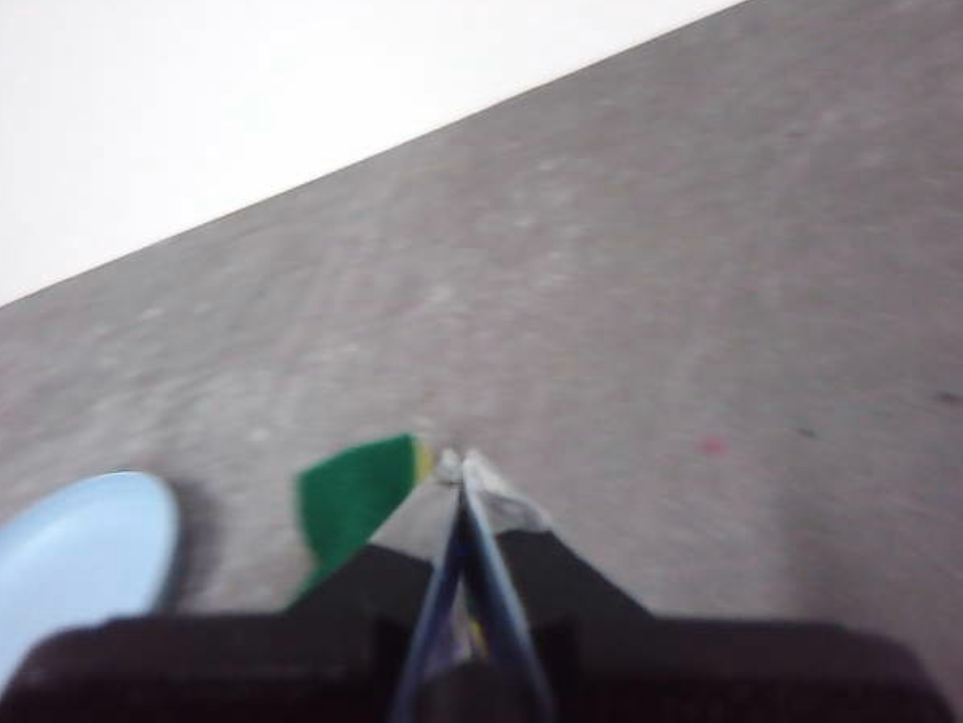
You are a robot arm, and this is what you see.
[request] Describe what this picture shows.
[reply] A gripper with its fingertips together points across a grey surface, with a green item with a yellow edge near its tips, a light blue rounded object at the left and a bright white area beyond.
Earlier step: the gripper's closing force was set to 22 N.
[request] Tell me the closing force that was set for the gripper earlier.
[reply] The closing force was set to 22 N.
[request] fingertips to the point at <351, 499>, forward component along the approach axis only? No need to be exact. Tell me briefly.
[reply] 17 cm ahead.
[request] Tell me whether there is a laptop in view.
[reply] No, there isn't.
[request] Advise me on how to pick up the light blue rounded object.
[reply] Grip it gently by its rim and keep it level as you lift.
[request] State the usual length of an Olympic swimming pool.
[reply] An Olympic swimming pool is 50 metres long.
